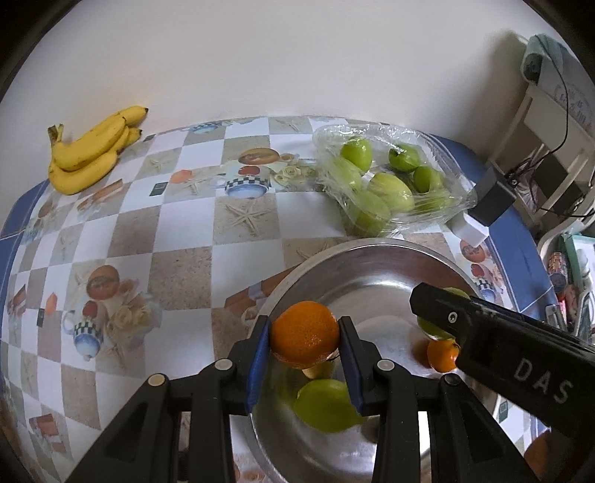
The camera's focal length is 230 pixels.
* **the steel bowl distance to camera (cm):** 19.9
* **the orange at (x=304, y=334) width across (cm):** 3.5
